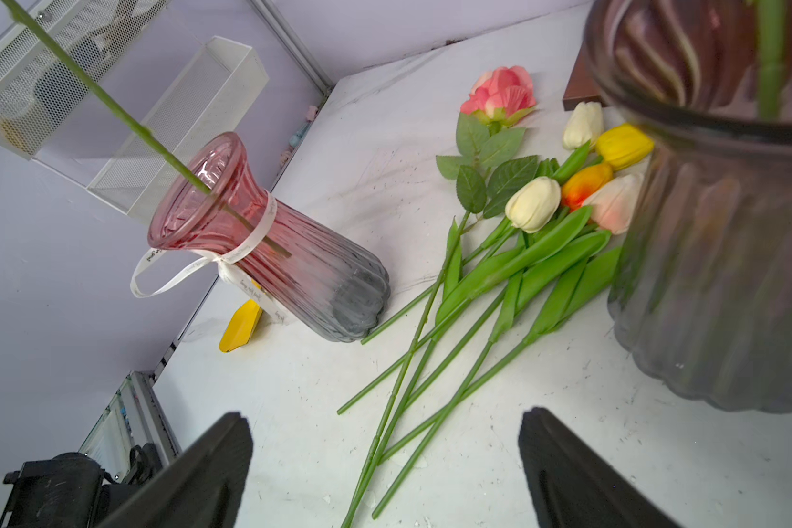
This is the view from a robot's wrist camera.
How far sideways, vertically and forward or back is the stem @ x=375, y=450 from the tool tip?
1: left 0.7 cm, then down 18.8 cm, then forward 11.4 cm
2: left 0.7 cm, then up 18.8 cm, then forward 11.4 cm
1
